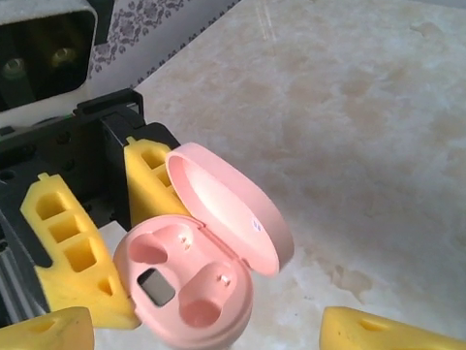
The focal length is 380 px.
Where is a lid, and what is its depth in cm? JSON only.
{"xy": [250, 216], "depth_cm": 12.0}
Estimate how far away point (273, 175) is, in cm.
48.3
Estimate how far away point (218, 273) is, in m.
0.14
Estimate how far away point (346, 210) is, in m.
0.42
